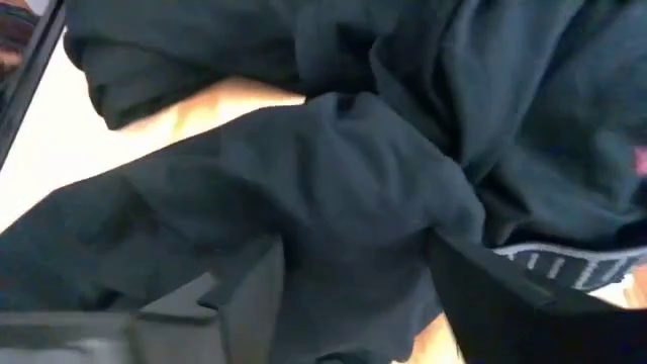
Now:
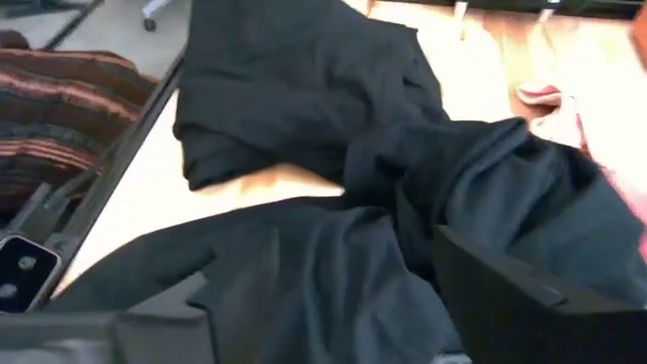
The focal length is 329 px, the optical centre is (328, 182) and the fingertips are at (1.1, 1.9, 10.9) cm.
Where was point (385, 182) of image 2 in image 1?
[353, 63]
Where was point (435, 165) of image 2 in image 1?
[418, 14]
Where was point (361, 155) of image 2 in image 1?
[315, 28]
